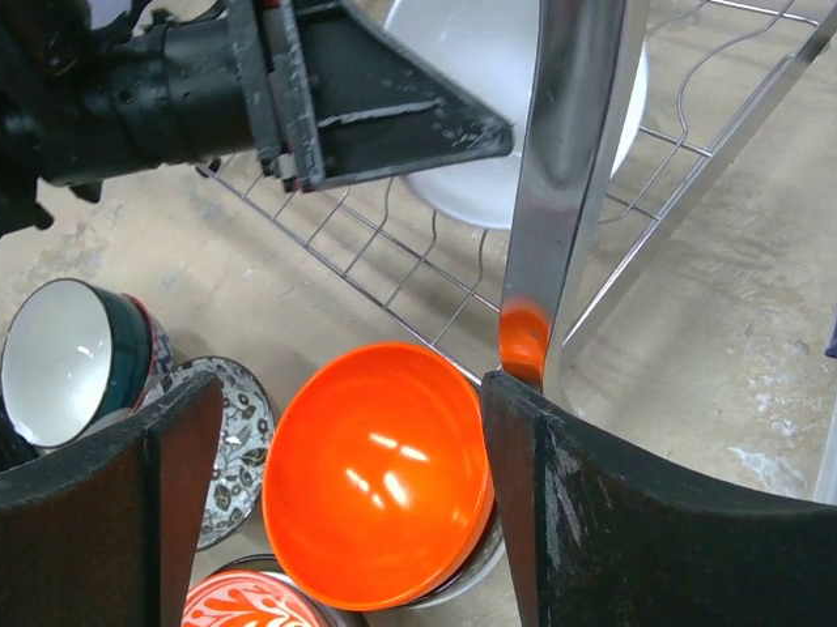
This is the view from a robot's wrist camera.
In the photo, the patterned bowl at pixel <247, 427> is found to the left of the gripper.
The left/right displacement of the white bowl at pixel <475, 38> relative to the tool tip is 5.3 cm to the right.
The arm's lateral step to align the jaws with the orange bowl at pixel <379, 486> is 1.2 cm to the right.
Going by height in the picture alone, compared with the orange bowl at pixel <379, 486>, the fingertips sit higher.
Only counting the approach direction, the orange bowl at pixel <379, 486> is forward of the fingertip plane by 2.4 cm.
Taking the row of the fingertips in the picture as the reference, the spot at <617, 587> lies below it.
